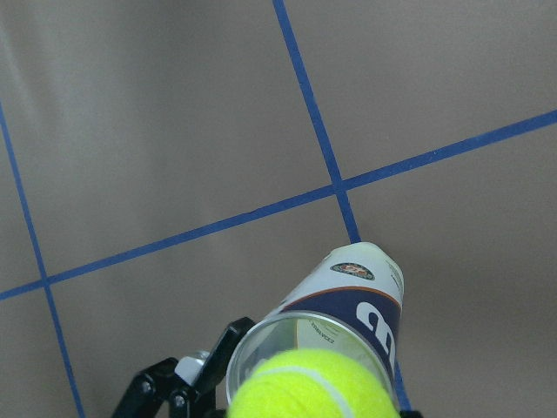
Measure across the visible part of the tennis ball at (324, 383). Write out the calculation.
Actual size: about 4.6 cm
Opposite edges: (243, 383), (379, 383)
Apparent size = 379 - 243 = 136 px
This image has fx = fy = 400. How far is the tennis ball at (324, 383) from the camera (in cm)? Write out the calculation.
Depth = focal length * actual size / apparent size = 400 * 4.6 / 136 = 13.5 cm
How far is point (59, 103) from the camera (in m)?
0.490
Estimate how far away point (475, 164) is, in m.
0.338
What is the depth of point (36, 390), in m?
0.535
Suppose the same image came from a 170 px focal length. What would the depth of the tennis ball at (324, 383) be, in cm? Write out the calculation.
Depth = focal length * actual size / apparent size = 170 * 4.6 / 136 = 5.7 cm
